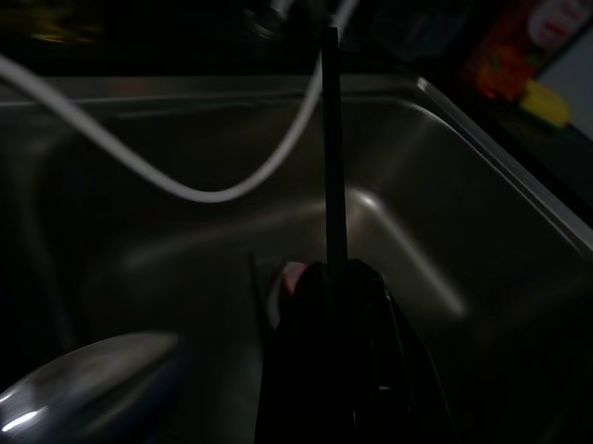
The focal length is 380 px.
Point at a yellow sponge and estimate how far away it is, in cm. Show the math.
Location: (542, 102)
Opposite edges: (525, 94), (569, 117)
Size in the image = sqrt((569 - 525)^2 + (117 - 94)^2) = 50 px
Real size: about 7.7 cm
Distance from the camera = focal length * real size / size in the image = 380 * 7.7 / 50 = 58.5 cm
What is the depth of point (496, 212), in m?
0.503
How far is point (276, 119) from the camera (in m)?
0.404
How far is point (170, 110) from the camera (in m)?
0.319
